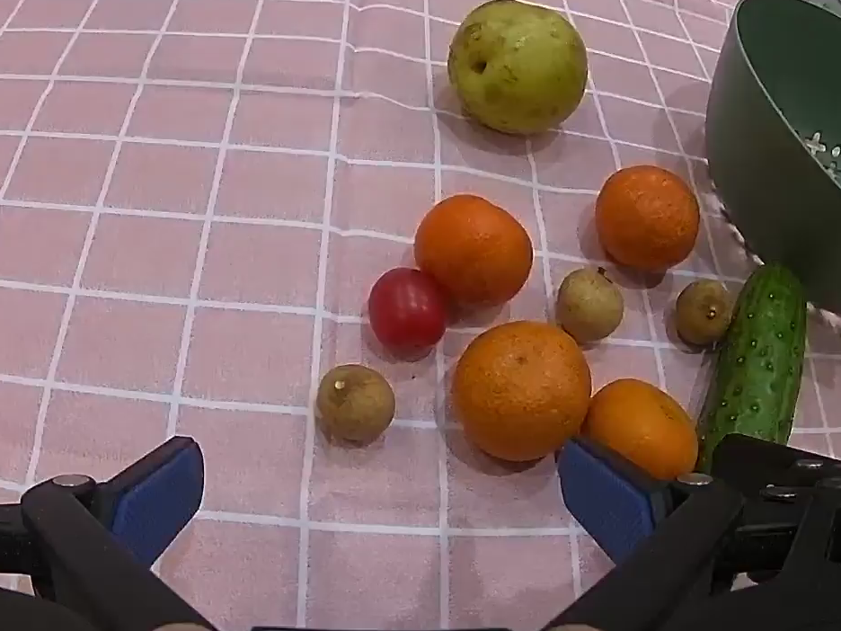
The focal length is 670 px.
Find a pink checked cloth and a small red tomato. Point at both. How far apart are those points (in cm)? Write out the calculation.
Pink checked cloth: pixel (125, 211), depth ≈ 25.5 cm
Small red tomato: pixel (404, 305), depth ≈ 22.8 cm
Difference in the image plane ≈ 11.7 cm
Depth difference = 25.5 − 22.8 = 2.7 cm
Straight-line distance = √(difference in the image plane² + depth difference²) = √(11.7² + 2.7²) = 12.0 cm
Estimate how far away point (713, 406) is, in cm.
22.8
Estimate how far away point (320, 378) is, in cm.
23.1
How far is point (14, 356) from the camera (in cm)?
21.6
